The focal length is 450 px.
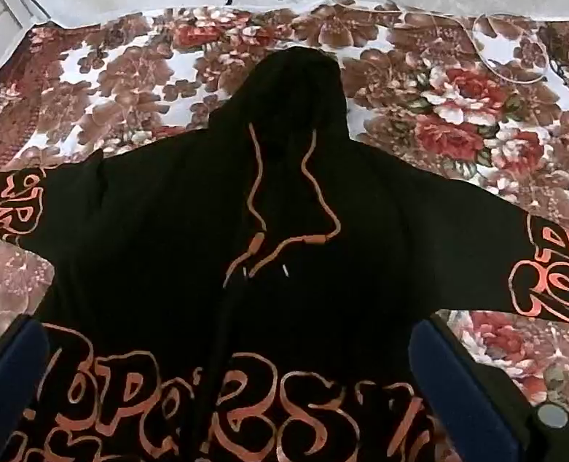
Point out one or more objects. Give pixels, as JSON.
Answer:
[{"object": "white cable", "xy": [486, 47]}]

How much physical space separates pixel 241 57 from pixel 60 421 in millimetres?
851

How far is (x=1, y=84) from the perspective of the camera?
1061mm

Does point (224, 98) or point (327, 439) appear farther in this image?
point (224, 98)

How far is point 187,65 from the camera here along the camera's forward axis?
999 mm

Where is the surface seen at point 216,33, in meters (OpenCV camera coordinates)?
(-0.162, -0.494, 1.034)

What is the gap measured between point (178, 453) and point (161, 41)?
96.6 cm

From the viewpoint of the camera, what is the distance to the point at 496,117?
81.3cm

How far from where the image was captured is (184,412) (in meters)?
0.512

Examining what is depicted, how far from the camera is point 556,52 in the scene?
0.841 meters

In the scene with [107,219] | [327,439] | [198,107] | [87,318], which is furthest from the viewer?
[198,107]

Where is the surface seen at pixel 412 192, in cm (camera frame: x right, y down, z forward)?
(20.9, -6.0, 70.7)

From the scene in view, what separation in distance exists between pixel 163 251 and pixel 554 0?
102.9cm

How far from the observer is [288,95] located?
2.848 ft

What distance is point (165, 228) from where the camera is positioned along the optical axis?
27.80 inches

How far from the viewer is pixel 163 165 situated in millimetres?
790

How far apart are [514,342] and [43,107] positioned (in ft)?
3.684

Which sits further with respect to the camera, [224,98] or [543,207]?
[224,98]
